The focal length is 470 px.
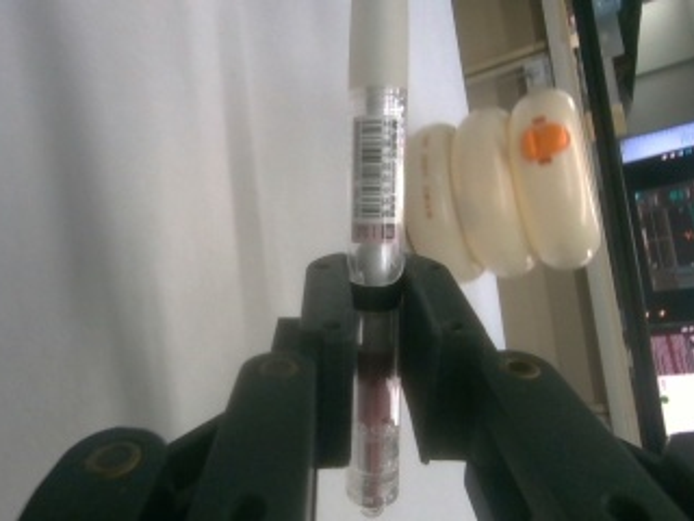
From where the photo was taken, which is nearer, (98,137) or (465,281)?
(98,137)

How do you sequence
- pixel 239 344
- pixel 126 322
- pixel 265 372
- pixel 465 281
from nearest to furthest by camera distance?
pixel 265 372 → pixel 126 322 → pixel 239 344 → pixel 465 281

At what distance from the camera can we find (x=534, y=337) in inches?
65.24

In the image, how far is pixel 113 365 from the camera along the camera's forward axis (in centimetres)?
11.1

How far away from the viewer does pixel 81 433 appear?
0.10 metres

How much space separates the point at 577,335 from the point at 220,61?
1.68 meters

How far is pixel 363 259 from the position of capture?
8.4 centimetres

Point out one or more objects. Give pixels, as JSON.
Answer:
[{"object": "clear pen", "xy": [376, 218]}]

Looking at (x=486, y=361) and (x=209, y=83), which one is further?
(x=209, y=83)

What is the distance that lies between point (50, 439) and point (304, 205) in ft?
0.40

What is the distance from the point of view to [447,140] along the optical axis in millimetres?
272

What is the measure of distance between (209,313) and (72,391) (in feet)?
0.15

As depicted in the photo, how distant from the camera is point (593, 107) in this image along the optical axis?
104.4 cm

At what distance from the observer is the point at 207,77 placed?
154 mm

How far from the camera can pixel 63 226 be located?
10.6 cm

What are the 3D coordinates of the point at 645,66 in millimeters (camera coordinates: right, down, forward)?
(2134, -1392, 3430)

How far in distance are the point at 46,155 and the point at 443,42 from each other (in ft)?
1.32

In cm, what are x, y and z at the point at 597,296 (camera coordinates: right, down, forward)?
(73.9, 10.6, 141.2)
